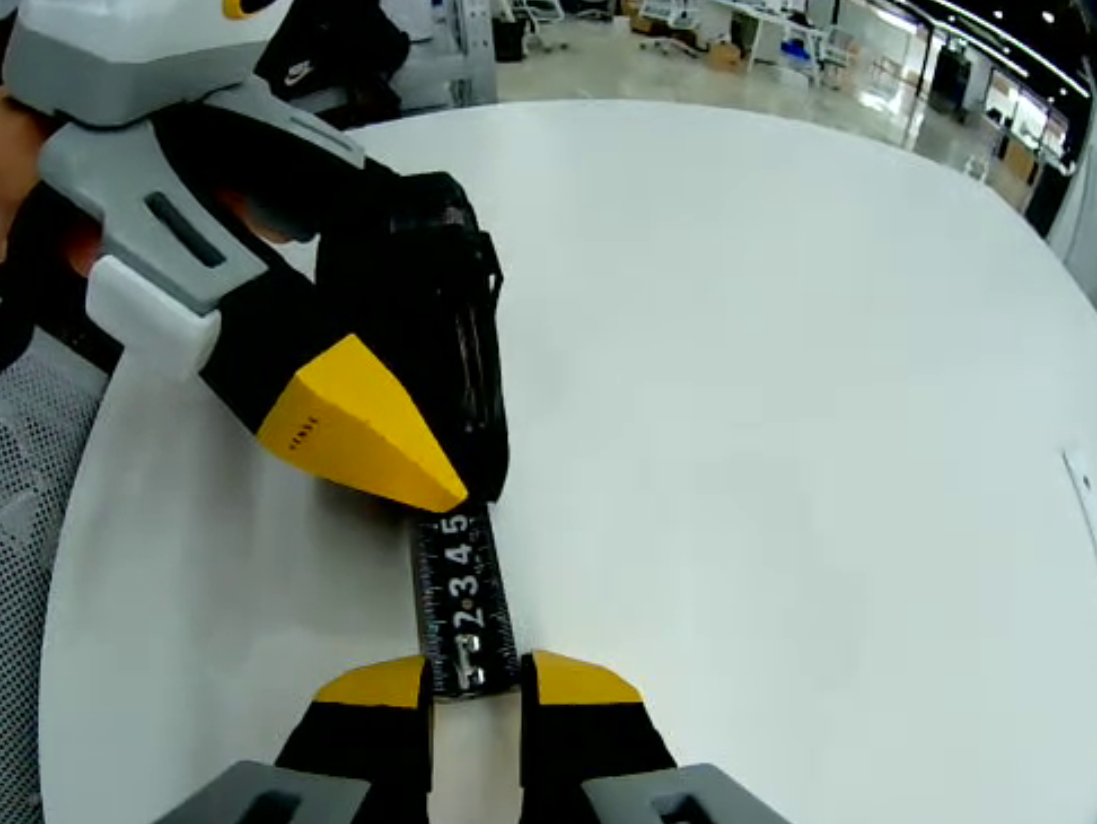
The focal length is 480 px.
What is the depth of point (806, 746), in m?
0.093
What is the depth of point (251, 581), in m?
0.144
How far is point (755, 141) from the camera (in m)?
0.326
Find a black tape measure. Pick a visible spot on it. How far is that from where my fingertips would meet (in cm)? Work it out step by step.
Where the fingertips would meet: at (494, 636), depth ≈ 12.5 cm
Black tape measure: at (470, 651), depth ≈ 10.7 cm
Ahead = object depth − fingertip depth = 10.7 − 12.5 = -1.8 cm
Right of the fingertips ≈ -0.6 cm
Down from the fingertips ≈ -0.5 cm
Distance = √(ahead² + right² + down²) = √((-1.8)² + (-0.6)² + (-0.5)²) = 2.0 cm
